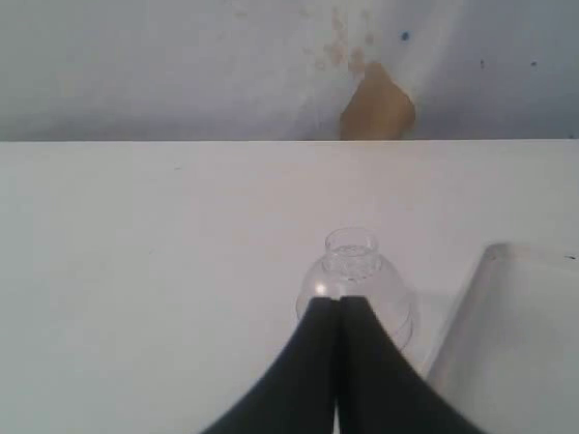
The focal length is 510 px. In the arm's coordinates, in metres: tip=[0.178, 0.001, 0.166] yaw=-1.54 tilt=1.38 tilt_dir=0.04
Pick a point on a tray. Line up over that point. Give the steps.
Tray: pixel (549, 357)
Spot straight below the gripper: below the picture
Error right in the picture ≈ 0.149 m
Error up in the picture ≈ 0.163 m
Picture right, in the arm's axes = (cos(yaw), sin(yaw)) = (cos(-1.54), sin(-1.54)) = (0.031, -1.000)
Picture up, in the arm's axes = (-sin(yaw), cos(yaw)) = (1.000, 0.031)
Move = error right · picture right + error up · picture up = 0.149 · (0.031, -1.000) + 0.163 · (1.000, 0.031) = (0.168, -0.144) m
Target = tip + move = (0.178, 0.001) + (0.168, -0.144) = (0.346, -0.143) m
Length of the move = √(0.168² + (-0.144)²) = 0.221 m
Lined up before moving (within 0.02 m)? 0.221 ≥ 0.02, so no
